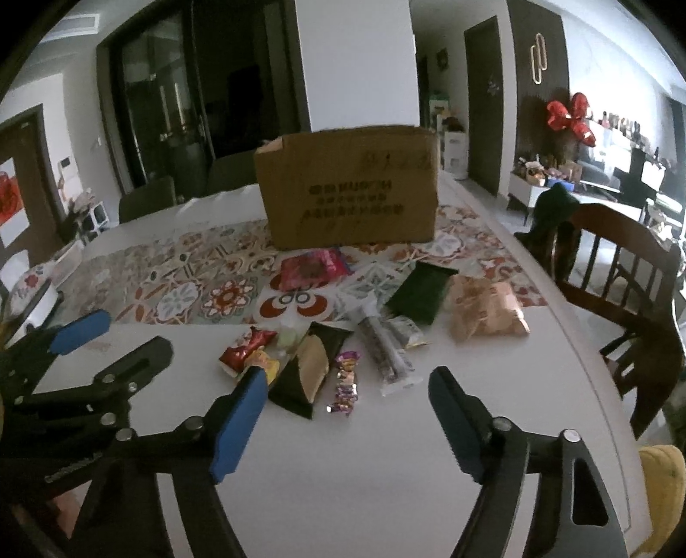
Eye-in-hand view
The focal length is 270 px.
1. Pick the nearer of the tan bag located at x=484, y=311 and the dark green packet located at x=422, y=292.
the tan bag
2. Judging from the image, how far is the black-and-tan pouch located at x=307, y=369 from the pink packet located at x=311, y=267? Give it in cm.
~14 cm
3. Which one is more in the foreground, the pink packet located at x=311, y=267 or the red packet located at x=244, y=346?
the red packet
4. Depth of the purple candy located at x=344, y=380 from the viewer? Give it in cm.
~18 cm
